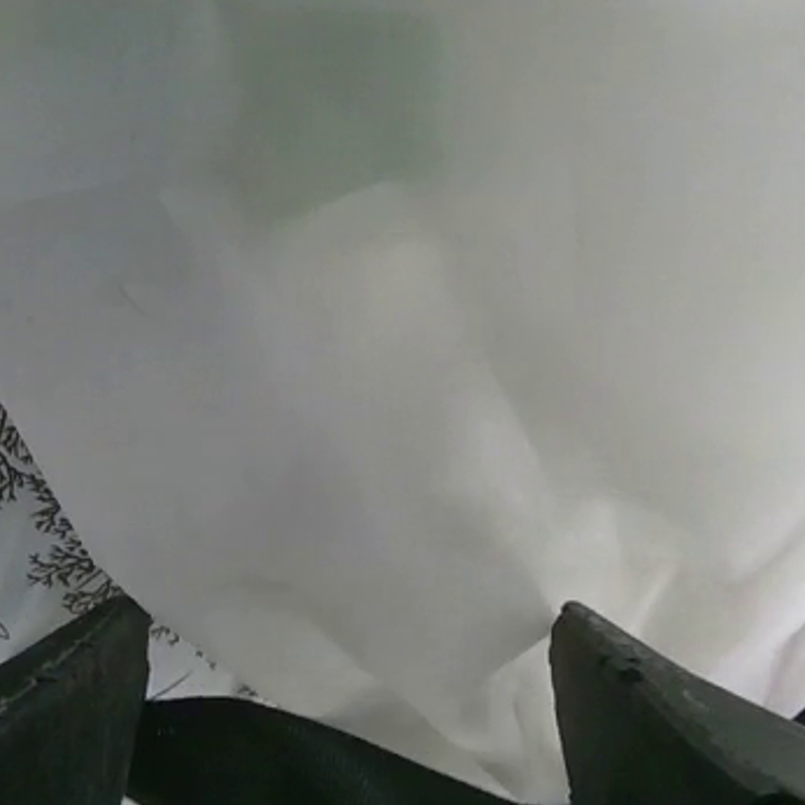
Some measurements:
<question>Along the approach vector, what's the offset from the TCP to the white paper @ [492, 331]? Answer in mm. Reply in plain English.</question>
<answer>Along the tool axis, the white paper @ [492, 331] sits beyond the tool tip by 73 millimetres.</answer>
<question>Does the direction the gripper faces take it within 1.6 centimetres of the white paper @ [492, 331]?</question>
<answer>no</answer>
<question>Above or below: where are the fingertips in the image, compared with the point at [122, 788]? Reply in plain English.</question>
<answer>In the image, the fingertips are above the point at [122, 788].</answer>
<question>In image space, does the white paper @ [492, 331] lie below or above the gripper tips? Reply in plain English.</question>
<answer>The white paper @ [492, 331] appears above the gripper tips in the photo.</answer>
